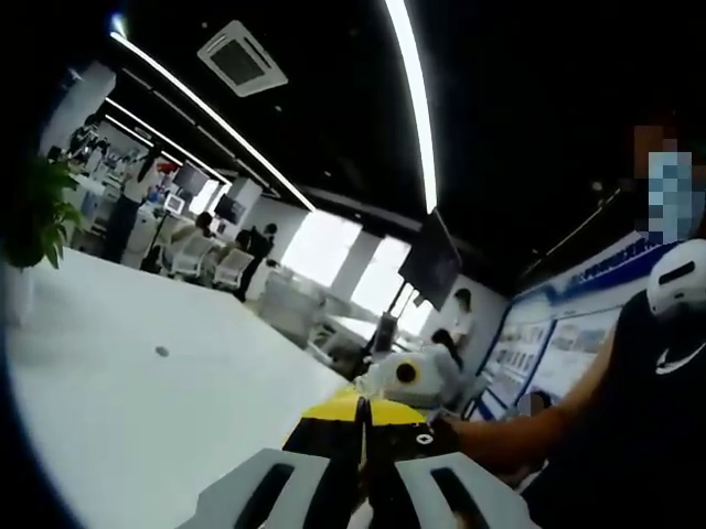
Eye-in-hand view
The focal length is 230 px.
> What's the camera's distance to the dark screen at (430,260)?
1.12m.
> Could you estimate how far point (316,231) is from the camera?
5.82m.
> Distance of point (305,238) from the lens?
5.84m.
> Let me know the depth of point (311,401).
0.65m.
